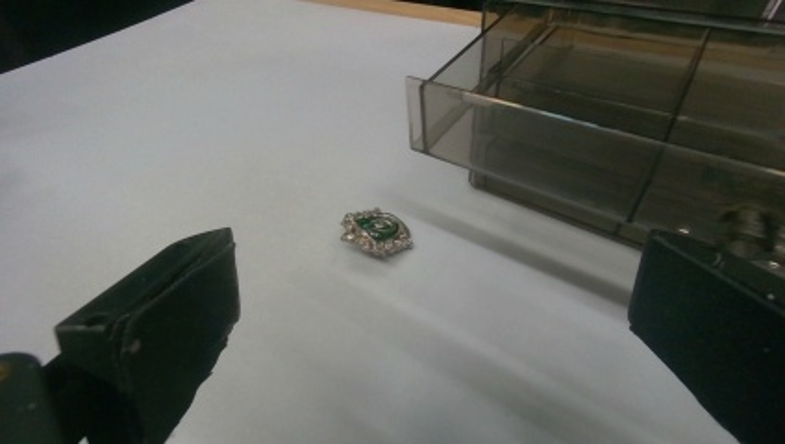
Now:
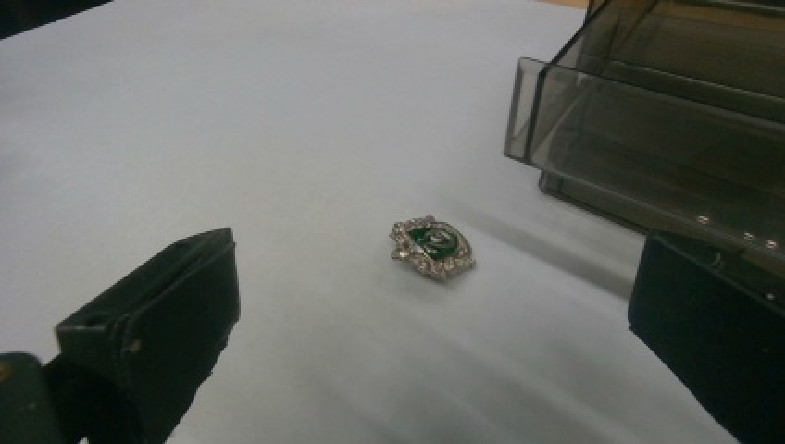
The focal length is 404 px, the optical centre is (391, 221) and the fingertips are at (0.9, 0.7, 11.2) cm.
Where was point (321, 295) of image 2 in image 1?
[283, 273]
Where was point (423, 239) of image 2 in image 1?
[368, 225]
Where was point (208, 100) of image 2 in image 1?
[193, 121]
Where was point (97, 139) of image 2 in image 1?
[94, 156]
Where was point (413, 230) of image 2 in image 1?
[361, 219]
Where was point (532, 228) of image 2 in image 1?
[461, 215]
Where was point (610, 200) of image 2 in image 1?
[522, 191]
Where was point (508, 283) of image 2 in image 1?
[438, 259]
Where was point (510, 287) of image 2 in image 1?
[440, 261]
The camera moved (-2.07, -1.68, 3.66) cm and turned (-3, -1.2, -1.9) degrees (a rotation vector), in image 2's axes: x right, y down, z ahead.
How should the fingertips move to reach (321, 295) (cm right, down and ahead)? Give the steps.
Match in image 1: (283, 273)
Lens distortion: small
Corrected for the turn = (283, 273) rotated by (3, 1.2, 1.9) degrees = (291, 248)
Parallax in y = 248 − 295 = -47 px
Pixels from centre = 248 − 221 = 27 px
Depth = (focal length × move down − pixels from centre × move ahead) / parallax = (404 × (-1.68) − 27 × 3.66) / (-47) = (-678.72 − 98.82) / (-47) = -777.54 / (-47) = 16.5 cm
Right of the camera = (x − centre x) × depth / focal length = (321 − 391) × 16.5 / 404 = -2.9 cm
Down from the camera = (y − centre y) × depth / focal length = (295 − 221) × 16.5 / 404 = 3.0 cm
From the fingertips = (right, down, depth) − fingertips = (-2.9, 3.0, 16.5) − (0.9, 0.7, 11.2) = (-3.8, 2.3, 5.3) cm
Between the fingers? no
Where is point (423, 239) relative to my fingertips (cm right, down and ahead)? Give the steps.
Match in image 1: (368, 225)
Lens distortion: small
Corrected for the turn = (368, 225) rotated by (3, 1.2, 1.9) degrees = (377, 203)
Parallax in x = 377 − 423 = -46 px
Pixels from centre = 377 − 391 = -14 px
Depth = (focal length × move right − pixels from centre × move ahead) / parallax = (404 × (-2.07) − (-14) × 3.66) / (-46) = (-836.28 − (-51.24)) / (-46) = -785.04 / (-46) = 17.1 cm
Right of the camera = (x − centre x) × depth / focal length = (423 − 391) × 17.1 / 404 = 1.4 cm
Down from the camera = (y − centre y) × depth / focal length = (239 − 221) × 17.1 / 404 = 0.8 cm
From the fingertips = (right, down, depth) − fingertips = (1.4, 0.8, 17.1) − (0.9, 0.7, 11.2) = (0.5, 0.1, 5.9) cm
Between the fingers? no
